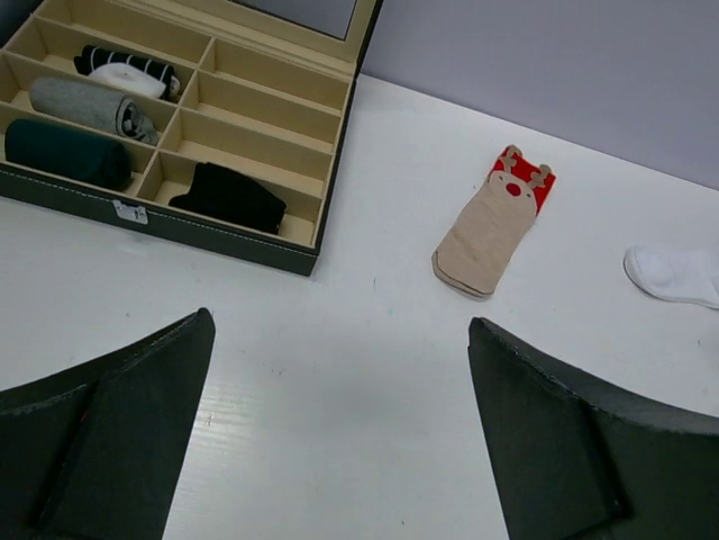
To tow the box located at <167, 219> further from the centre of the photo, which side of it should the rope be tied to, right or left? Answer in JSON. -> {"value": "left"}
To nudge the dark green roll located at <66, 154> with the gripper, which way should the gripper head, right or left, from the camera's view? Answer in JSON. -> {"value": "left"}
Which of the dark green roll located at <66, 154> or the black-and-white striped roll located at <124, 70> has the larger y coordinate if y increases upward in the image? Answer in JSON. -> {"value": "the black-and-white striped roll"}
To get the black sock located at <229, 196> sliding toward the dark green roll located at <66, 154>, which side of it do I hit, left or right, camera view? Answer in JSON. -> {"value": "right"}
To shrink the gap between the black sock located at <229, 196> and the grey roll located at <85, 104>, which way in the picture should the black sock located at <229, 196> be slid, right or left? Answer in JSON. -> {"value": "left"}
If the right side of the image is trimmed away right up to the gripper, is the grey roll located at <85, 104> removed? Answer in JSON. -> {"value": "no"}
